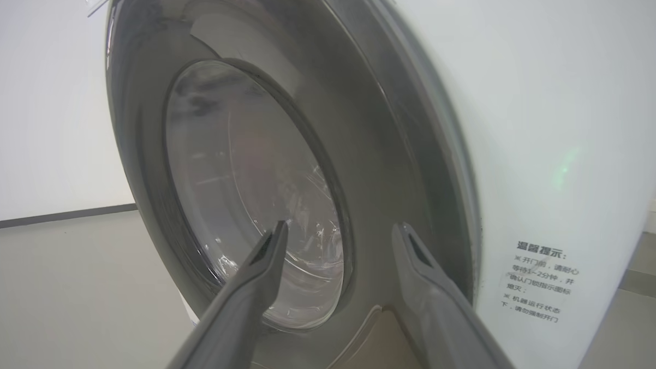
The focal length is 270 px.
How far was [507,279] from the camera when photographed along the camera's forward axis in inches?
5.65

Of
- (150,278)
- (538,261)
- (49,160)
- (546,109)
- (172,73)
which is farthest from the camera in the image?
(49,160)

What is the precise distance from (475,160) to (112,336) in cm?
91.2

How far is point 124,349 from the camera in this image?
0.627 metres

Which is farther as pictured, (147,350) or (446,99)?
(147,350)

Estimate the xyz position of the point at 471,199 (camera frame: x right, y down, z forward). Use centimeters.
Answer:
(7.6, 0.8, 14.1)

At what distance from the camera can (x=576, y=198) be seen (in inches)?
4.53

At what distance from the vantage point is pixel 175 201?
1.122 ft

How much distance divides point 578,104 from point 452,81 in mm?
52

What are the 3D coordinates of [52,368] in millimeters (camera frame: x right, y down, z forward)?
(-641, 428, 582)

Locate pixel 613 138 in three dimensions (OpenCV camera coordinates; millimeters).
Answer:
(115, -18, 101)

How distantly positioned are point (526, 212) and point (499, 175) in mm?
22

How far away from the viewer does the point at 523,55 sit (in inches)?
4.36

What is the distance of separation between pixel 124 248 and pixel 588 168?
1.385 m

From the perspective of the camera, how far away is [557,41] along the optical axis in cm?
10.3

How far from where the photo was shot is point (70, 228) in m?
1.267

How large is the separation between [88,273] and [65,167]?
2.565ft

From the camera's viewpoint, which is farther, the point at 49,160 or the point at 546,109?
the point at 49,160

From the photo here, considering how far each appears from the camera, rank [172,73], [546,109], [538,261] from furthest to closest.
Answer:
[172,73] → [538,261] → [546,109]

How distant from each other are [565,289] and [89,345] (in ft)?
3.111

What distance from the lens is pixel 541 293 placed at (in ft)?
0.446

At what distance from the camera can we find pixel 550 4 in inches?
3.95

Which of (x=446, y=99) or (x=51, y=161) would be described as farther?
(x=51, y=161)
